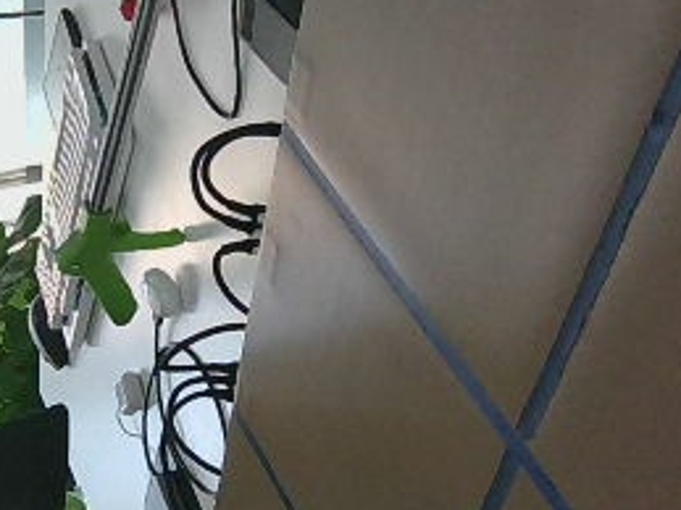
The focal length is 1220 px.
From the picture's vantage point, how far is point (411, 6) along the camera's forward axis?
548 mm

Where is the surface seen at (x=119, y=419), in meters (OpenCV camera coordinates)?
(-0.254, 0.190, 1.392)

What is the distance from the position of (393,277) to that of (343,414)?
11.5 cm

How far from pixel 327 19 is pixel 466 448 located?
0.219m

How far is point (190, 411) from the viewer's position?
3.710 feet

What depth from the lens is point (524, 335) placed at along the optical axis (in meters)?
0.522

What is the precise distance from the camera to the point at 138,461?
1.361 m

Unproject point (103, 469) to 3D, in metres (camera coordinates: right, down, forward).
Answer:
(-0.297, 0.271, 1.514)

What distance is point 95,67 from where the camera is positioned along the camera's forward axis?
1.188 meters

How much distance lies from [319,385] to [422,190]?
7.03 inches

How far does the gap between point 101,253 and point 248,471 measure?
0.947 feet

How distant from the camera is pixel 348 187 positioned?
632 mm

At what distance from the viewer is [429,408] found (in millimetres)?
603

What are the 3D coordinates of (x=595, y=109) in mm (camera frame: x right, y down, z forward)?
(89, -52, 457)

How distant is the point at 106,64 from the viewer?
1.188m

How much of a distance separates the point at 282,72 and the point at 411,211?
22.9cm

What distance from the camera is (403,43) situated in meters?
0.560
